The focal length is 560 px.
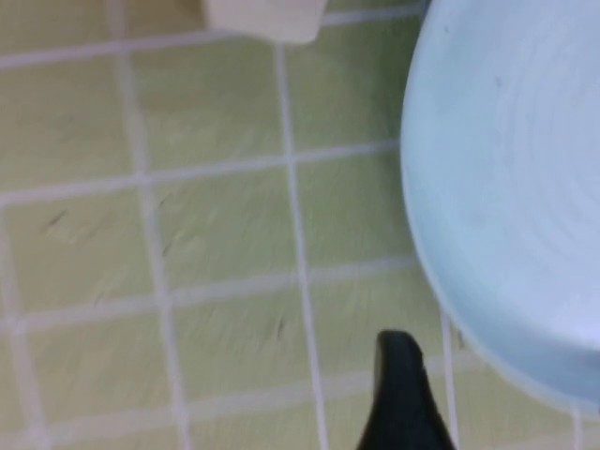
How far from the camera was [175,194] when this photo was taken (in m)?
0.198

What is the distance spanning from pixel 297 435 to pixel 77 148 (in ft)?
0.427

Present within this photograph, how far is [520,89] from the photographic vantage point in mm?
202

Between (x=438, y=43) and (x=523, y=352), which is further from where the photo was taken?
(x=523, y=352)

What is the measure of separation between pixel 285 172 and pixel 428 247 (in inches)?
2.34

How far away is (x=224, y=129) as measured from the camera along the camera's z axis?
0.197 meters

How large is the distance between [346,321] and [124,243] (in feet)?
0.277

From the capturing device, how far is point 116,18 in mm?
190

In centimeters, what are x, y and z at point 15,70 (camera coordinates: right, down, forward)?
(-9.3, -5.4, 19.0)

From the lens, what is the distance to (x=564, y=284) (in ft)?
0.698

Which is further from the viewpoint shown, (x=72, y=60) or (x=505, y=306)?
(x=505, y=306)

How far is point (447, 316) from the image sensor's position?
0.212m

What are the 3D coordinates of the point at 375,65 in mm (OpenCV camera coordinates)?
(27, -58, 198)

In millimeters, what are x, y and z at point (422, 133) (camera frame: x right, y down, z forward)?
(44, -35, 198)

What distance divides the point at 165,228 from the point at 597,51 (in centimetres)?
16.6

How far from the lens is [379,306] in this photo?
8.23 inches

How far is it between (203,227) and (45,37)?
0.081 m

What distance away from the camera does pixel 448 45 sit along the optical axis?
196 mm

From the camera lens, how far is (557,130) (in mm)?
206
